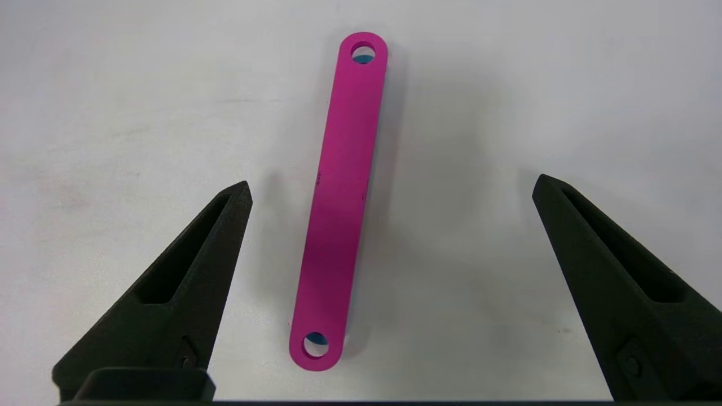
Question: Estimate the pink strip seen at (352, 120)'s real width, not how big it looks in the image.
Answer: About 19 mm.

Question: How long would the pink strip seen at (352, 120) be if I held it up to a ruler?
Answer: About 132 mm.

